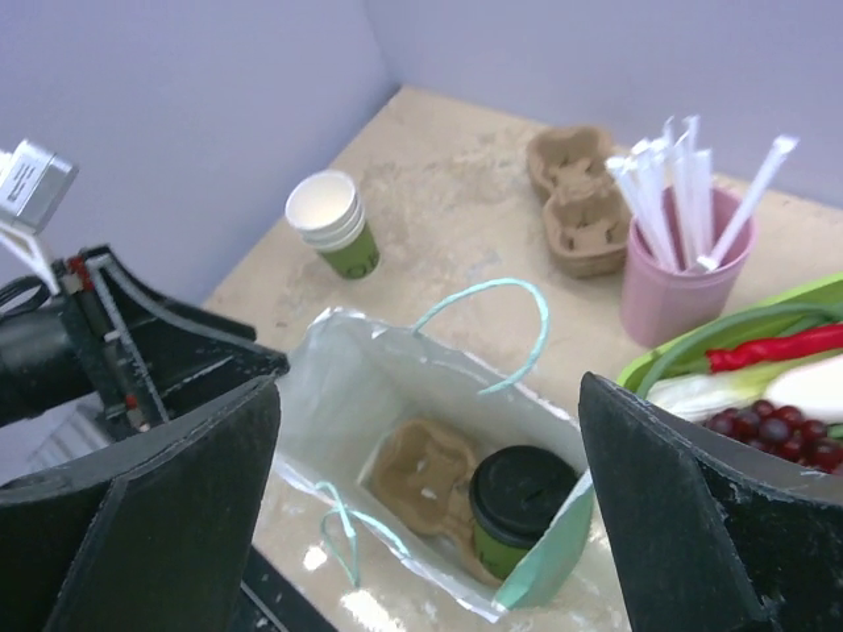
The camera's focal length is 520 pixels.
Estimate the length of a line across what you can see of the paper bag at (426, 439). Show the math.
Actual span ≈ 17.0 cm
Edges: (407, 327), (454, 598)
Span in the image = √((454 - 407)² + (598 - 327)²) = 275 px
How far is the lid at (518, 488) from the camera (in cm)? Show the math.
Actual span ≈ 8.4 cm
Edges: (490, 534), (543, 449)
Span in the image = √((543 - 490)² + (534 - 449)²) = 100 px
Depth = focal length · actual span / span in the image = 520 · 8.4 / 100 = 43.7 cm
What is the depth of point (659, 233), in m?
0.493
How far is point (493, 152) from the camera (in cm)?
78.7
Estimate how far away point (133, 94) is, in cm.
62.2
